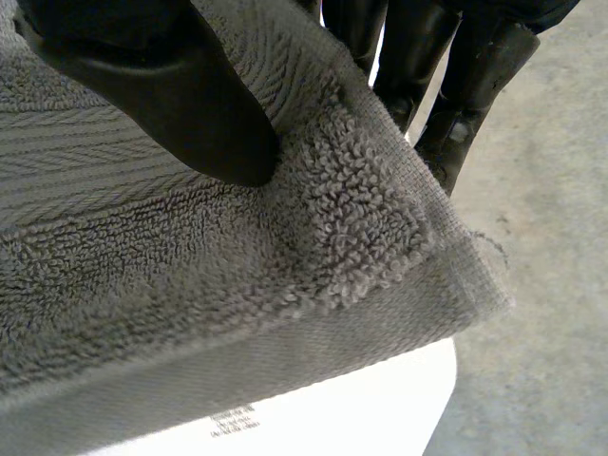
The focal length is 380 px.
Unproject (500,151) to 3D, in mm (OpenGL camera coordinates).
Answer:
(279, 102, -519)

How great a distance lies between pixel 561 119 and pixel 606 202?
0.118 m

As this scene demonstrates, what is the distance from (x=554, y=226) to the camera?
497 millimetres

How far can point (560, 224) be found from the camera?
493 millimetres

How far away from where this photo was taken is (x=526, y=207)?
1.682 feet

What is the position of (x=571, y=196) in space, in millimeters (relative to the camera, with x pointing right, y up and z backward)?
(351, 37, -480)

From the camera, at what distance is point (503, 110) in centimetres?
50.9

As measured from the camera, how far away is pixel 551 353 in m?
0.525

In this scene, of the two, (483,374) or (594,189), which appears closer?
(594,189)

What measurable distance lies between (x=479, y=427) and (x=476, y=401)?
0.155ft

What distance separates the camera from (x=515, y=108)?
50.0cm

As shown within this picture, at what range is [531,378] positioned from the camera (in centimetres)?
54.6

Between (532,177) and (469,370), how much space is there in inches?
12.43

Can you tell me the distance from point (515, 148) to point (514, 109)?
5.2cm

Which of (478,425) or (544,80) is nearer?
(544,80)

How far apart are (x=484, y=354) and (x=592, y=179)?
29.5 centimetres

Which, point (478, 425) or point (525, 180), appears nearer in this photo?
point (525, 180)

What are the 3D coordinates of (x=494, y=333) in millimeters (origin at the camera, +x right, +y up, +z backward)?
(295, -166, -565)

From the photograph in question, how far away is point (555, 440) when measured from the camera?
0.541 m

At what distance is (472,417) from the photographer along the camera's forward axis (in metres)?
0.606

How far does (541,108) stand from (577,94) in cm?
3.8
